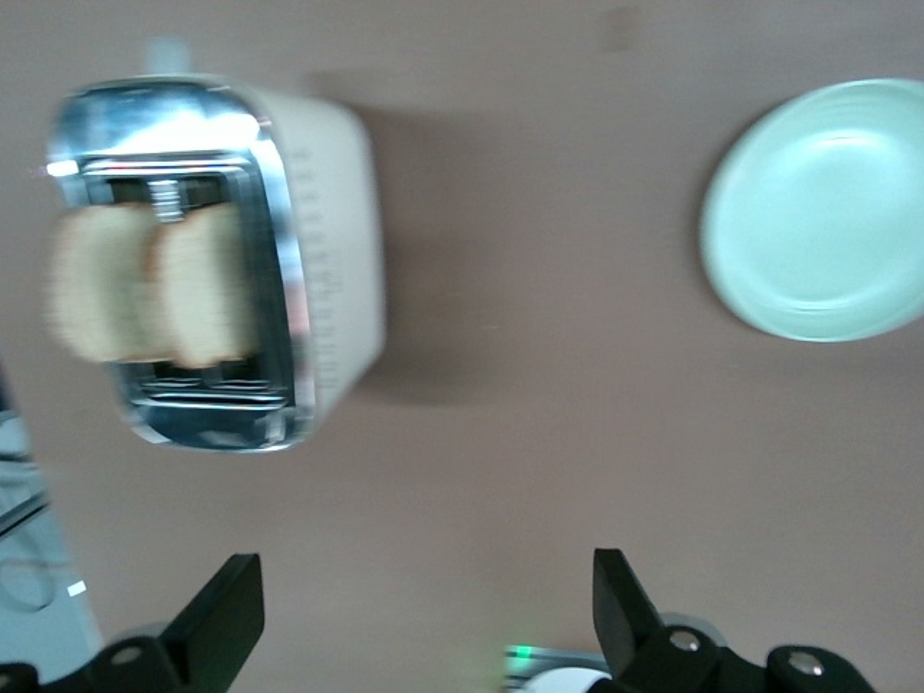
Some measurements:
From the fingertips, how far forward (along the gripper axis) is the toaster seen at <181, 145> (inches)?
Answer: 7.0 in
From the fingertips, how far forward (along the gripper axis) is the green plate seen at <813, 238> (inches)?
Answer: 11.9 in
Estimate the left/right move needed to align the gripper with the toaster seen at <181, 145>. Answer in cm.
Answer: Left by 15.8 cm
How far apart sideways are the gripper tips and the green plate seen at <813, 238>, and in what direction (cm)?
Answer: Right by 29.4 cm
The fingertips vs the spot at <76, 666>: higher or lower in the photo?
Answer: Higher
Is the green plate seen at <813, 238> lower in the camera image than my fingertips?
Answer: No
